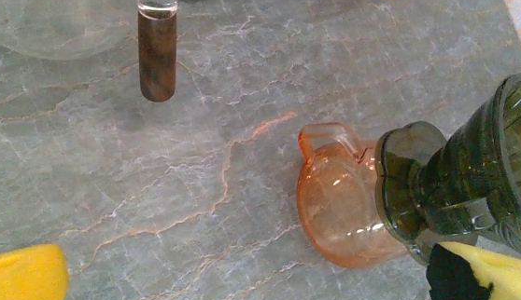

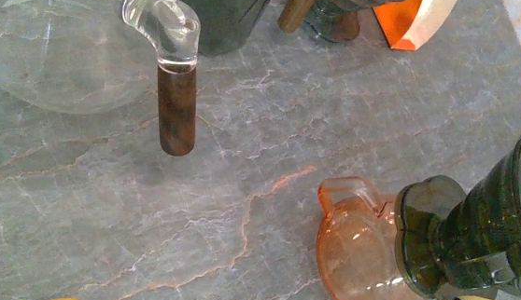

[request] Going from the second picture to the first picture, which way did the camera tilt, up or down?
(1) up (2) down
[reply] (2)
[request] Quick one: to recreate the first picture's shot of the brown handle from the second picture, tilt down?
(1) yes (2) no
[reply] (1)
